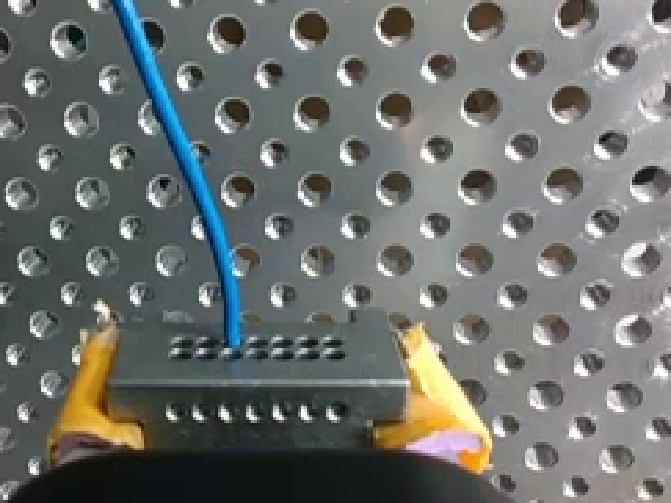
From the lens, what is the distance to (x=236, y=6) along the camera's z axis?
0.197 m

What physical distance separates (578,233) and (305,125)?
73 millimetres

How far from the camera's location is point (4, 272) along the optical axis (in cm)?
22.8

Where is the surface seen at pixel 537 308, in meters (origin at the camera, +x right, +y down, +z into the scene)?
(0.052, 0.015, 0.225)

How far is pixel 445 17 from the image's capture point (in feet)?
0.647

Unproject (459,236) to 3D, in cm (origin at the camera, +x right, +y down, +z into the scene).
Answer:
(3.2, -0.4, 21.8)

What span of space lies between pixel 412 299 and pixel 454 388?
0.100 meters

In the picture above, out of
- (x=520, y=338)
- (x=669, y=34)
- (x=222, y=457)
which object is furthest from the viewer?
(x=520, y=338)

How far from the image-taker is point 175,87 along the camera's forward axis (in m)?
0.205

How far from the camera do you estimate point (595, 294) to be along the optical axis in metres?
0.226

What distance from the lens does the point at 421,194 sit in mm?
214

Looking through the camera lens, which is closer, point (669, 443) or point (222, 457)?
point (222, 457)

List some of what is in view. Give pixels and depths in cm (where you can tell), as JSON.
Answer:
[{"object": "grey connector", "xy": [255, 368], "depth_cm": 11.6}, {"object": "perforated table", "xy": [550, 167], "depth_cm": 21.0}, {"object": "blue cable", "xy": [156, 98]}]

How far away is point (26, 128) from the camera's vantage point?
0.692 ft

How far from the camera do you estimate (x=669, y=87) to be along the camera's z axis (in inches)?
8.05

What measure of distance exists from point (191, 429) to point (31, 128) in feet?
0.417

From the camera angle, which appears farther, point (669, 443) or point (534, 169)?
point (669, 443)

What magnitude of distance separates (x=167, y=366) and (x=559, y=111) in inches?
5.19
